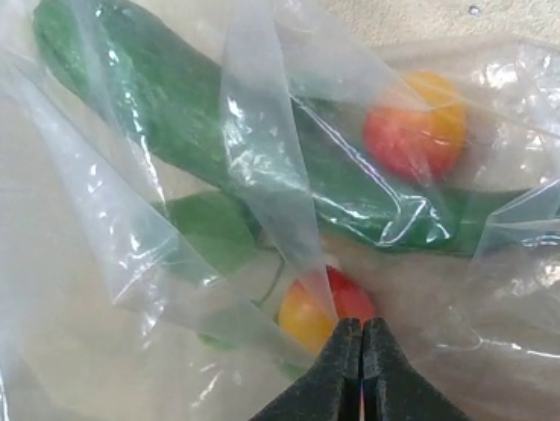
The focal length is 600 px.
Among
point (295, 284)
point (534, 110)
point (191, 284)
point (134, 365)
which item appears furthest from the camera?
point (134, 365)

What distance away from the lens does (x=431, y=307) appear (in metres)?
0.157

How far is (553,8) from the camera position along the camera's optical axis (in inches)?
5.31

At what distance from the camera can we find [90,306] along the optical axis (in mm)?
232

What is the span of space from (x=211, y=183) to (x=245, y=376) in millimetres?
62

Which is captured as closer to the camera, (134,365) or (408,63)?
(408,63)

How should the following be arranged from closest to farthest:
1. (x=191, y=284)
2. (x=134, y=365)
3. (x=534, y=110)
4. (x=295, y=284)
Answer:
(x=534, y=110)
(x=295, y=284)
(x=191, y=284)
(x=134, y=365)

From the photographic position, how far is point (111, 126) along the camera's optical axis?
0.676ft

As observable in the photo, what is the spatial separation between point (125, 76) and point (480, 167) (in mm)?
112

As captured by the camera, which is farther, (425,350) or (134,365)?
(134,365)

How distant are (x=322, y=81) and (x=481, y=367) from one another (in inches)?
3.41

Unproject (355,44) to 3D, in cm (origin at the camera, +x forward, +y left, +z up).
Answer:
(16.3, -2.1, 4.4)

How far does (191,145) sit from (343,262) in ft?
0.191

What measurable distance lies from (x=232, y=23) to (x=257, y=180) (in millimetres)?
47

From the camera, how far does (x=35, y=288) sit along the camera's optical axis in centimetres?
24.8

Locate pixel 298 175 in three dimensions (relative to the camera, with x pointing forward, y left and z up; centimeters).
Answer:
(16.2, -0.5, 0.9)

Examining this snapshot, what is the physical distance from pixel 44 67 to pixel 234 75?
0.267 feet

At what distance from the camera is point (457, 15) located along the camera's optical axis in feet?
0.488

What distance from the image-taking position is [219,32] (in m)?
0.186

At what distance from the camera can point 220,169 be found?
180 millimetres

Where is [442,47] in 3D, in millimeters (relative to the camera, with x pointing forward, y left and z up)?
(152, -41, 41)

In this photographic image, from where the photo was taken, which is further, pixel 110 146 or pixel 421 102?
pixel 110 146

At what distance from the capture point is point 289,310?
0.170 meters
